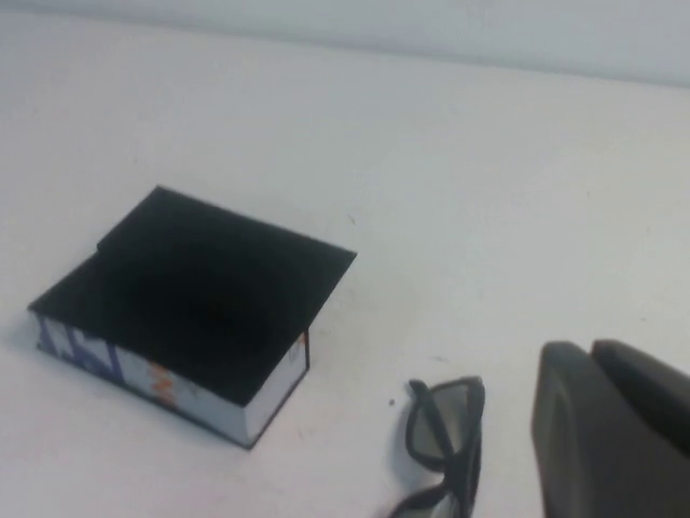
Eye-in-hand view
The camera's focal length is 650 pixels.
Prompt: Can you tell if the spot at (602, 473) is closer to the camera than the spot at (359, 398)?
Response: yep

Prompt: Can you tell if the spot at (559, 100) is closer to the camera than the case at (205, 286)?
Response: nope

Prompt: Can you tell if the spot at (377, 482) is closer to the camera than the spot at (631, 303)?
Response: yep

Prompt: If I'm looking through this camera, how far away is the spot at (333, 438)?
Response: 37.3 cm

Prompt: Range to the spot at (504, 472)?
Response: 35.6 cm

